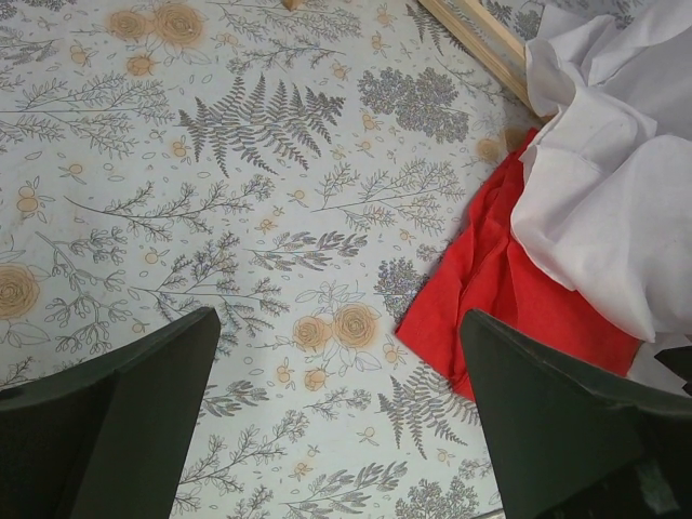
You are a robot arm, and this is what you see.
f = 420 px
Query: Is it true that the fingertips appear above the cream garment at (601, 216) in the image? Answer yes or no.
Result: No.
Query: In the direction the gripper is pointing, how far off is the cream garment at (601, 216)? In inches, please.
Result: 8.8in.
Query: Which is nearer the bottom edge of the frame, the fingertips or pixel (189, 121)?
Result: The fingertips.
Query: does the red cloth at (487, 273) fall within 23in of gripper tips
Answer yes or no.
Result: Yes.
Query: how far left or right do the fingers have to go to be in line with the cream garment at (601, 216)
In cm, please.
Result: 25.9cm to the right.
